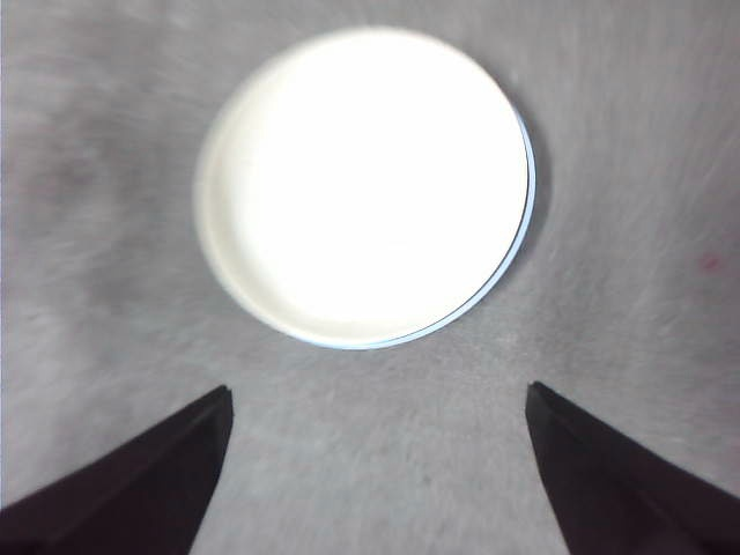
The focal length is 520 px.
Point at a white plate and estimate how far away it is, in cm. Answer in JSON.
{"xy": [365, 178], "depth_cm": 35.1}
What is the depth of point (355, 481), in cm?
29.8
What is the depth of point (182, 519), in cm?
9.8
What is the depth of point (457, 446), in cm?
29.0
